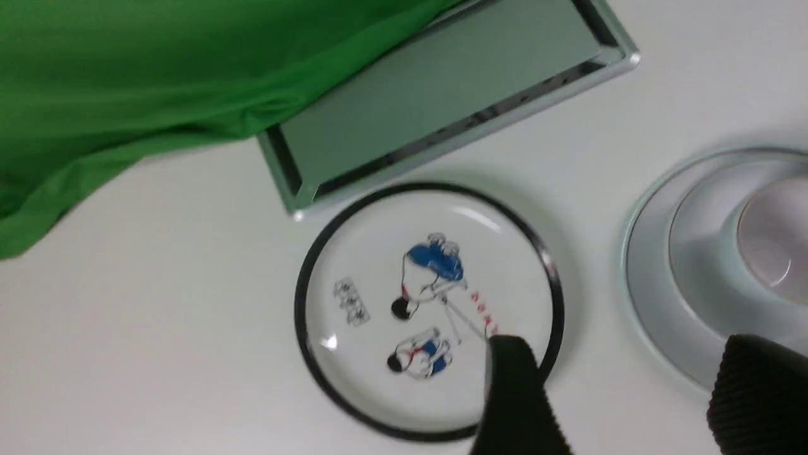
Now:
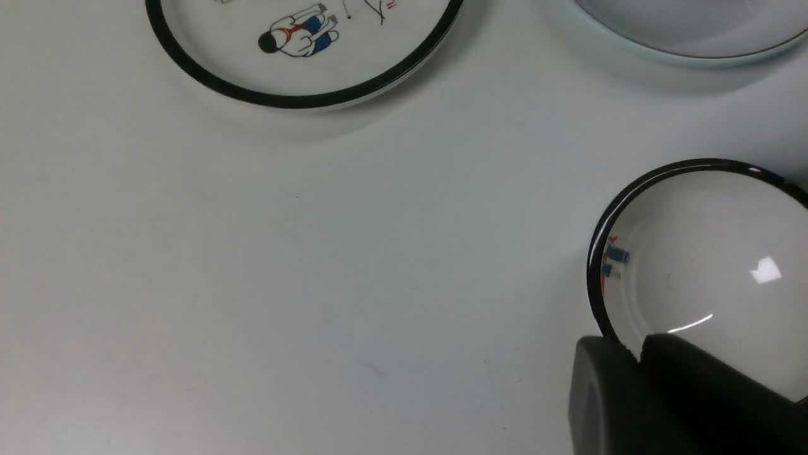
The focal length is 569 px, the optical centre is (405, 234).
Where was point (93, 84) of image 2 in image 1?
[259, 393]
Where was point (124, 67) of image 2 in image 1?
[281, 378]
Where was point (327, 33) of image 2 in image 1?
[442, 356]
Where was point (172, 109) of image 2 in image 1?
[322, 419]
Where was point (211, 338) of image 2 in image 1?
out of view
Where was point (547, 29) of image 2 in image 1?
[637, 350]
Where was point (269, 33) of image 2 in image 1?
[395, 354]
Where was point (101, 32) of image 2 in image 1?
[261, 344]
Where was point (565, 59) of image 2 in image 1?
[653, 382]
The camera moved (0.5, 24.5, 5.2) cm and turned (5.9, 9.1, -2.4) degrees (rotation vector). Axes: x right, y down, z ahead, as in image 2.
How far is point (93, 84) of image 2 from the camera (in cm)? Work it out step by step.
In image 1: (259, 393)
Lens distortion: small
With the camera's turn undone = (259, 393) rotated by (-5.9, -9.1, 2.4) degrees = (142, 461)
Shift in y = 461 − 84 = 377 px
Pixels from centre = 461 − 234 = 227 px
Depth = (focal length × move down − pixels from centre × move ahead) / shift = (569 × 24.5 − 227 × 5.2) / 377 = (13940.5 − 1180.4) / 377 = 12760.1 / 377 = 33.8 cm
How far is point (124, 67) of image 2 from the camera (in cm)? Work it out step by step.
In image 1: (281, 378)
Lens distortion: small
With the camera's turn undone = (281, 378) rotated by (-5.9, -9.1, 2.4) degrees = (168, 444)
Shift in y = 444 − 67 = 377 px
Pixels from centre = 444 − 234 = 210 px
Depth = (focal length × move down − pixels from centre × move ahead) / shift = (569 × 24.5 − 210 × 5.2) / 377 = (13940.5 − 1092) / 377 = 12848.5 / 377 = 34.1 cm
